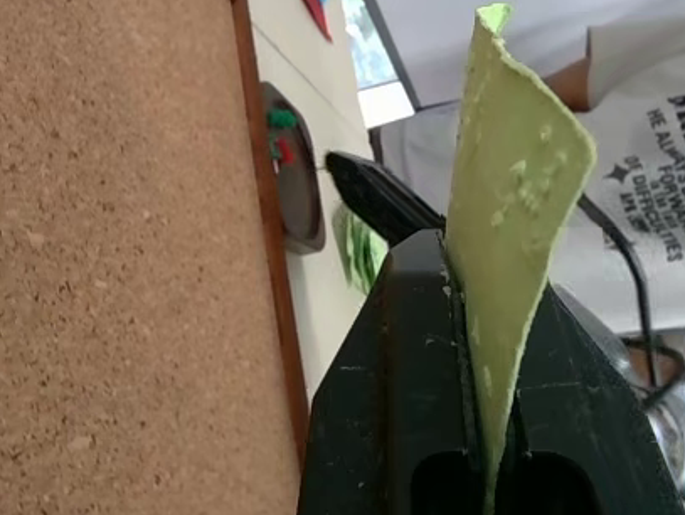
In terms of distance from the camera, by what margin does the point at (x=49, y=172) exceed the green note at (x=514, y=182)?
About 4.2 in
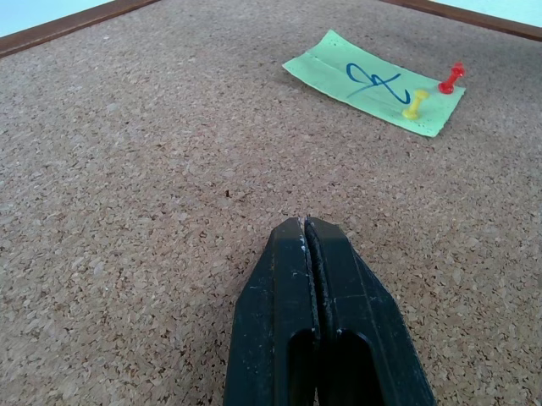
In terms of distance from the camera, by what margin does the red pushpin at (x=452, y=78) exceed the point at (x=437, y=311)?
About 2.9 in
